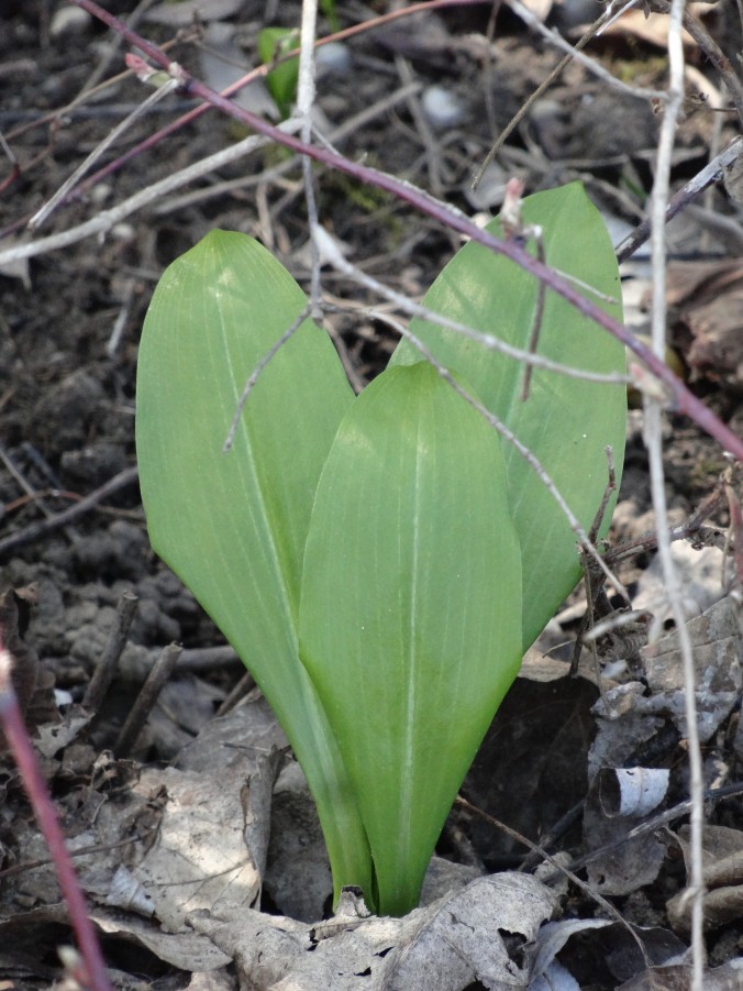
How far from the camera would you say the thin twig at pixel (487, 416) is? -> It's about 32.3 centimetres away.
